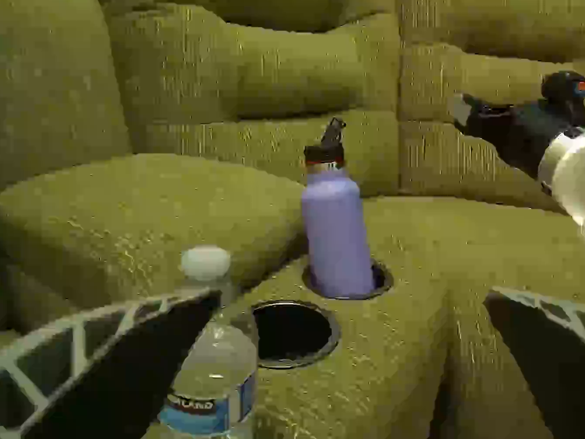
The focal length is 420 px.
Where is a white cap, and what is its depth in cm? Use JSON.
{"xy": [202, 263], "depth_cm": 23.5}
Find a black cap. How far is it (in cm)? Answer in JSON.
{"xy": [330, 152], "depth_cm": 49.6}
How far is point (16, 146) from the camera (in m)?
0.584
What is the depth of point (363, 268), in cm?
50.4
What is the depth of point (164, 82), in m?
0.751
